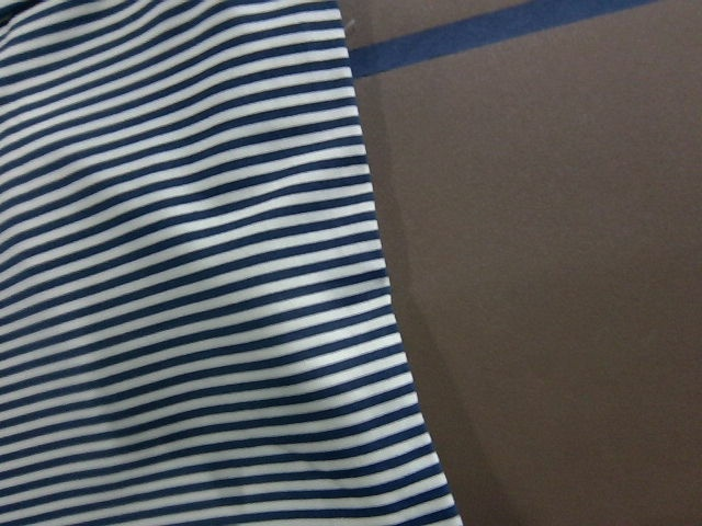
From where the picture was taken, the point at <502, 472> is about 0.16 m away.
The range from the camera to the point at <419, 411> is 0.15 m.
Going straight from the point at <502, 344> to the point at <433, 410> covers 0.03 m.
